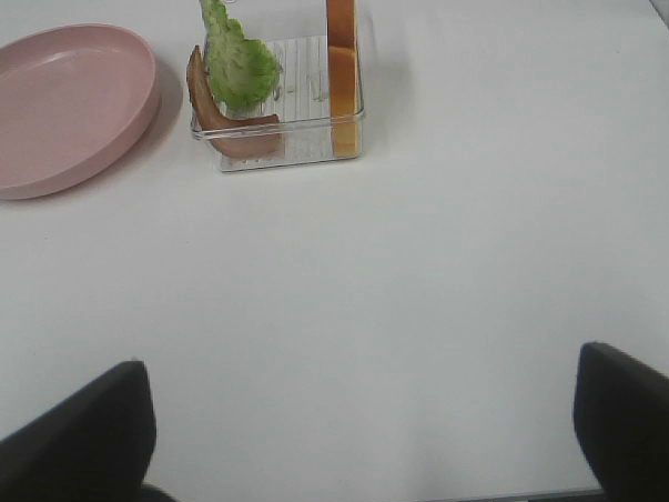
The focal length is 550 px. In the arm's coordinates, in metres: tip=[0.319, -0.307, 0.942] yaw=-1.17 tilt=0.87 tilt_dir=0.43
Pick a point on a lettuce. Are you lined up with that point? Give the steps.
Lettuce: pixel (240, 67)
Going straight down, the gripper lands at: (360, 489)
Error right in the picture ≈ -0.100 m
Error up in the picture ≈ 0.337 m
Picture right, in the arm's axes = (cos(yaw), sin(yaw)) = (cos(-1.17), sin(-1.17)) = (0.390, -0.921)
Picture up, in the arm's axes = (-sin(yaw), cos(yaw)) = (0.921, 0.390)
Move = error right * picture right + error up * picture up = -0.100 * (0.390, -0.921) + 0.337 * (0.921, 0.390) = (0.271, 0.224) m
Target = tip + move = (0.319, -0.307) + (0.271, 0.224) = (0.590, -0.083) m
Length of the move = sqrt(0.271^2 + 0.224^2) = 0.352 m
Lined up (within 0.02 m)? 0.352 >= 0.02, so no
